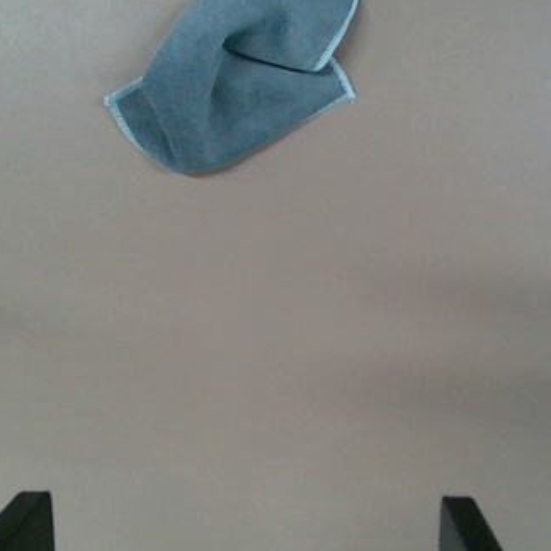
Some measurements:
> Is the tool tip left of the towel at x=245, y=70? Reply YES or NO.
NO
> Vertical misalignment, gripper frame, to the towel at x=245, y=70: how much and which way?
In the gripper frame, the towel at x=245, y=70's up/down displacement from the approach line is 174 mm up.
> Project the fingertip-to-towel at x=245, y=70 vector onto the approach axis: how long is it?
Projected onto the approach axis, the distance from the fingertips to the towel at x=245, y=70 comes to 375 mm.
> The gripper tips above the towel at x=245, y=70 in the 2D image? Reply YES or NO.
NO.
